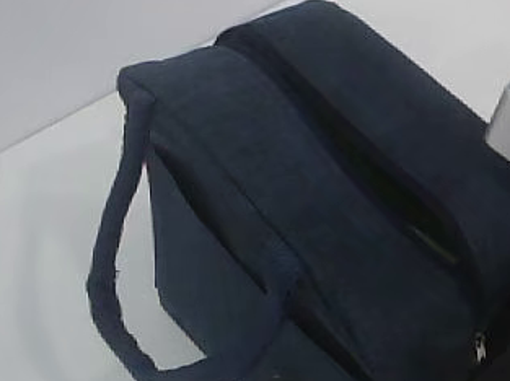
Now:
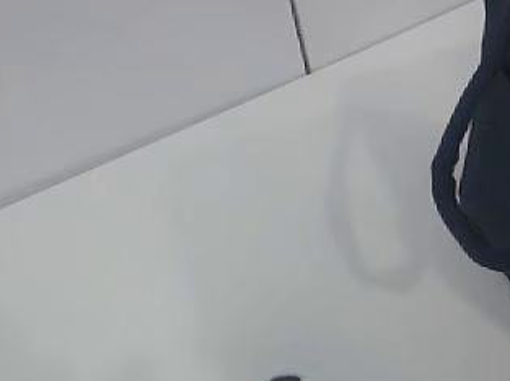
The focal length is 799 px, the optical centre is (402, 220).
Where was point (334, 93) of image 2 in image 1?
[20, 181]
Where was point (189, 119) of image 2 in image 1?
out of view
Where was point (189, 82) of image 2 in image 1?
out of view
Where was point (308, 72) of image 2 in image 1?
out of view
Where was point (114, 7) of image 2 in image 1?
out of view
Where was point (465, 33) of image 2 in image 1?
hidden
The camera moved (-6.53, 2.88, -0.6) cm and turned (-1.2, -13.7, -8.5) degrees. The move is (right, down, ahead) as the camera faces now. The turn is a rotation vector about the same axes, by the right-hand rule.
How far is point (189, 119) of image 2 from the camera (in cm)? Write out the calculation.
Same point in image 1: out of view, so can't triangulate
Estimated depth ≈ 58.3 cm
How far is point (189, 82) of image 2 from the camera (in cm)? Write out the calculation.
Same point in image 1: out of view, so can't triangulate
Estimated depth ≈ 55.7 cm
